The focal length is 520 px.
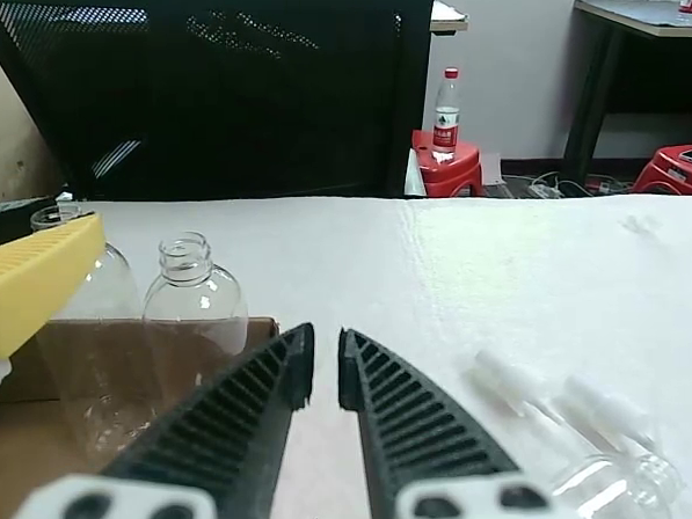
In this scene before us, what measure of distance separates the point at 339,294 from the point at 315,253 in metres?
0.068

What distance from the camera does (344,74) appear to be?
2.020 feet

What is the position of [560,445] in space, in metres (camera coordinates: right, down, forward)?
(0.122, 0.106, 0.307)

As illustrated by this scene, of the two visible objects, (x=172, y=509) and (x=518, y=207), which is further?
(x=518, y=207)

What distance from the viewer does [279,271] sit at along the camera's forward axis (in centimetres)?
45.1

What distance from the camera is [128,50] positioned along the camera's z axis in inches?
23.90

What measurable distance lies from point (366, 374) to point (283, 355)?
25mm

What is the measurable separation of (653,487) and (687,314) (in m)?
0.184

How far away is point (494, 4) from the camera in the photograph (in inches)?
67.62

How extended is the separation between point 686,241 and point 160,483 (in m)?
0.556

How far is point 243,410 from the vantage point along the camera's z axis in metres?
0.103

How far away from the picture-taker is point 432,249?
0.485 meters

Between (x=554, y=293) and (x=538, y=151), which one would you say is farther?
(x=538, y=151)

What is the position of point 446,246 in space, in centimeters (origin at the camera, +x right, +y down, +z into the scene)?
(9.4, -1.2, 49.2)

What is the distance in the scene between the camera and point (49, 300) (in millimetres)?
157

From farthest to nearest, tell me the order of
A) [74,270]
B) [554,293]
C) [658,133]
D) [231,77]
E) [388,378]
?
1. [658,133]
2. [231,77]
3. [554,293]
4. [74,270]
5. [388,378]

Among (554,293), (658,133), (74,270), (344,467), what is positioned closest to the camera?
(74,270)

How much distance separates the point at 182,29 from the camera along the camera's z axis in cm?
59.3

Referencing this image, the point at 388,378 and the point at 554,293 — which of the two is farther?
the point at 554,293

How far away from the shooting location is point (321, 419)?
0.317m

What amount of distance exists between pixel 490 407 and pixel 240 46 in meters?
0.483

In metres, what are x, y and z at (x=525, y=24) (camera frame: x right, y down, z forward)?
(0.595, -0.779, 1.750)

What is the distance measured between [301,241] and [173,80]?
11.53 inches
